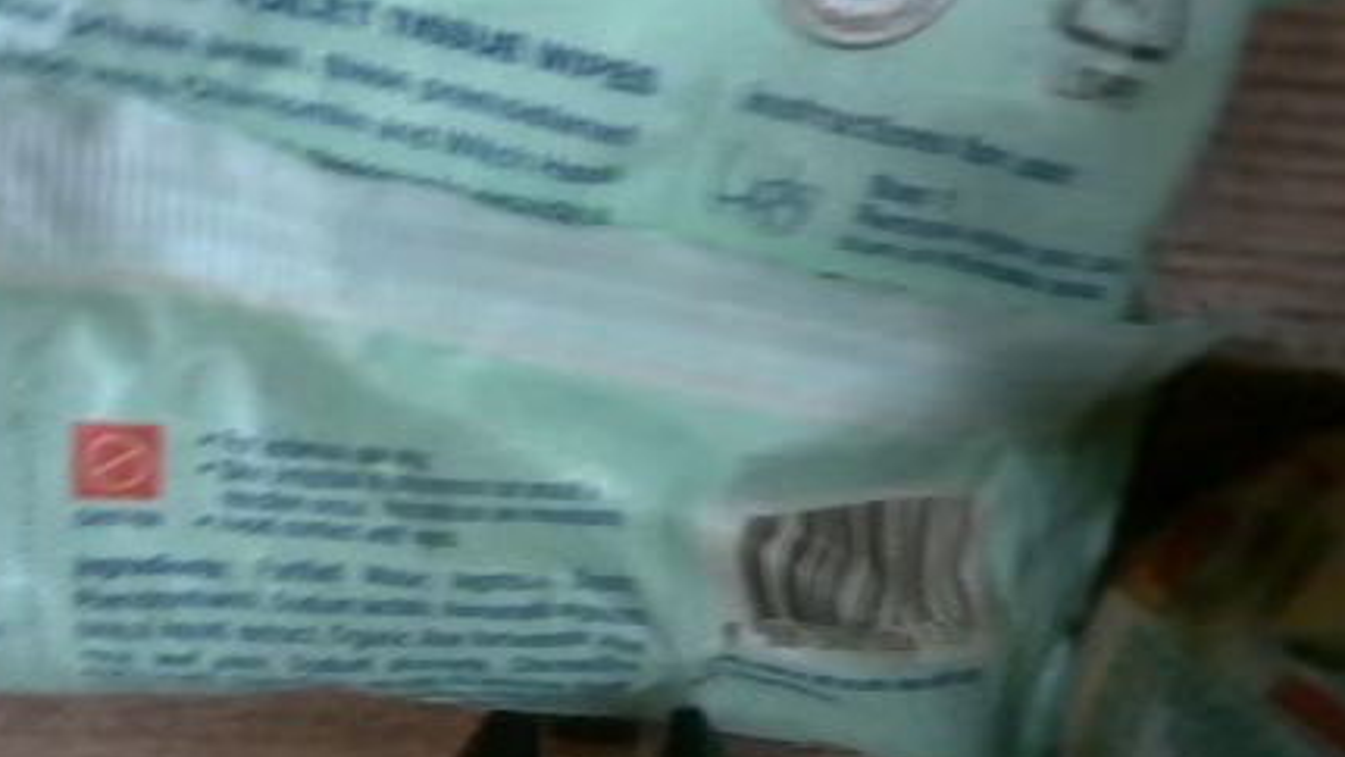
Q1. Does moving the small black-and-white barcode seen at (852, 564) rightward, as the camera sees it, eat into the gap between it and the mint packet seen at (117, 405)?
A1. no

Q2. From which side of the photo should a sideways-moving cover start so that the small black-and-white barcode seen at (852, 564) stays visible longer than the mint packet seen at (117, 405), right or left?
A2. left

